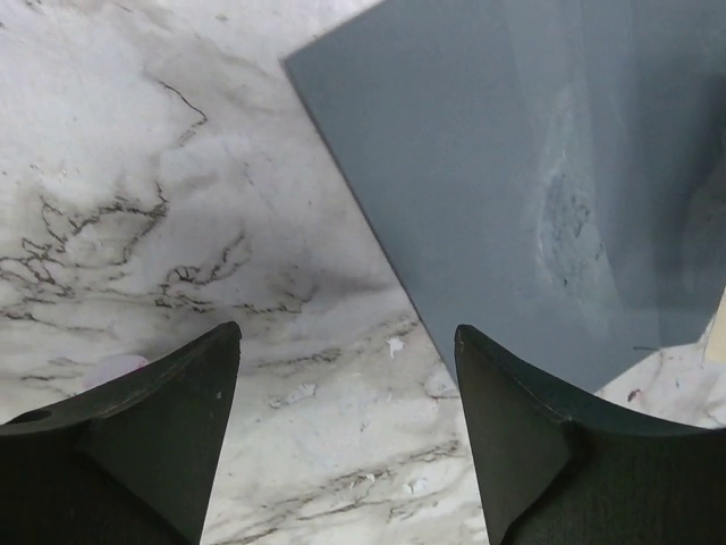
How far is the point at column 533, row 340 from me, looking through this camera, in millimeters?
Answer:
206 millimeters
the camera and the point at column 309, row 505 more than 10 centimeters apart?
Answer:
yes
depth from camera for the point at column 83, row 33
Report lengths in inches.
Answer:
4.1 inches
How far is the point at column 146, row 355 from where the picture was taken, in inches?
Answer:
5.8 inches
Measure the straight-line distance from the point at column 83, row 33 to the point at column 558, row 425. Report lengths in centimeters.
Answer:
13.1 centimeters
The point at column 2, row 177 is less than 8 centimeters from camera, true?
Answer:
no
